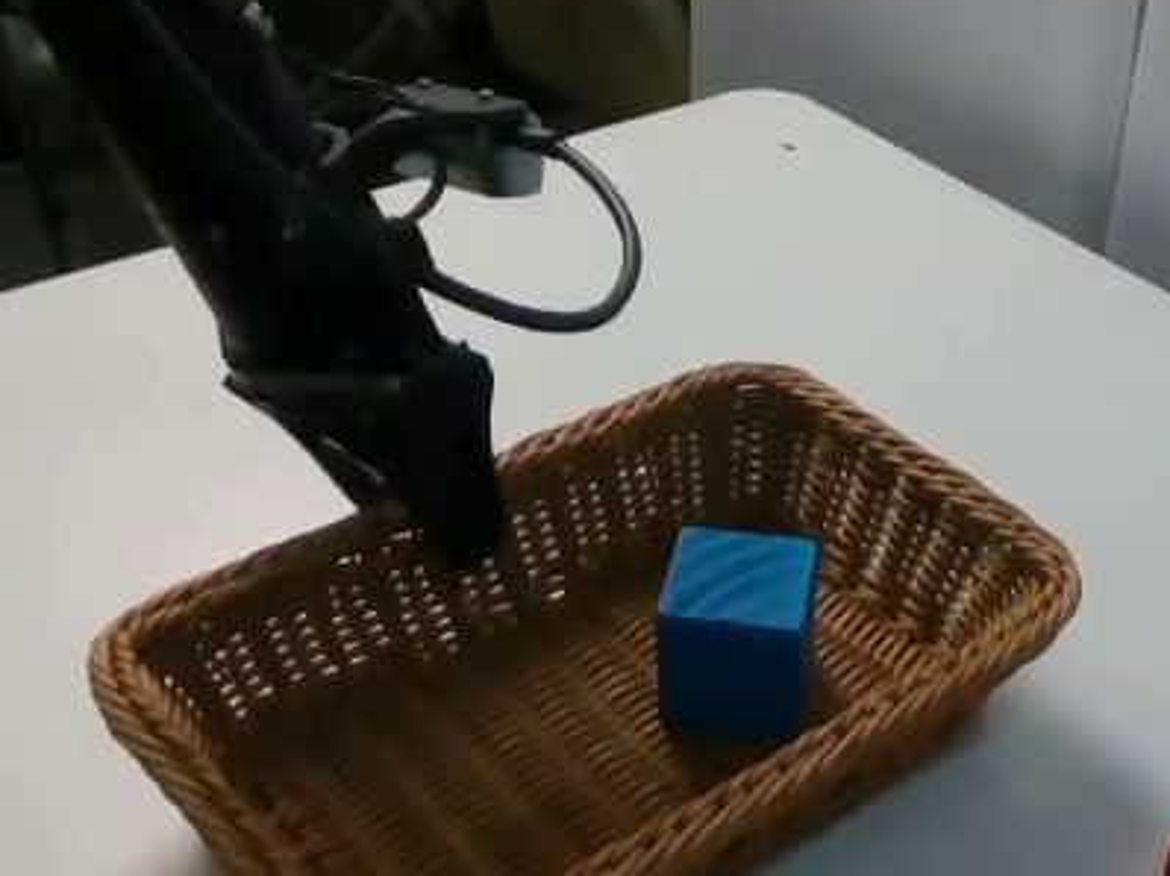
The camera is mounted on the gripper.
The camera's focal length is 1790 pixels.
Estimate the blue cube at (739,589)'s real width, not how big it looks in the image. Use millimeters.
52 mm

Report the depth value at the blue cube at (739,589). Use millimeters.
610 mm

